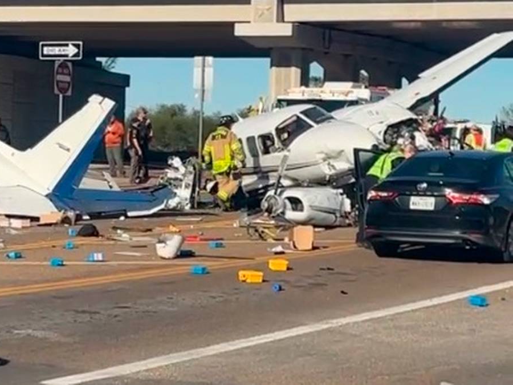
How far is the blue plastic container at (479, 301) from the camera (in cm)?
1425.8
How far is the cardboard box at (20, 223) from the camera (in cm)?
2215.6
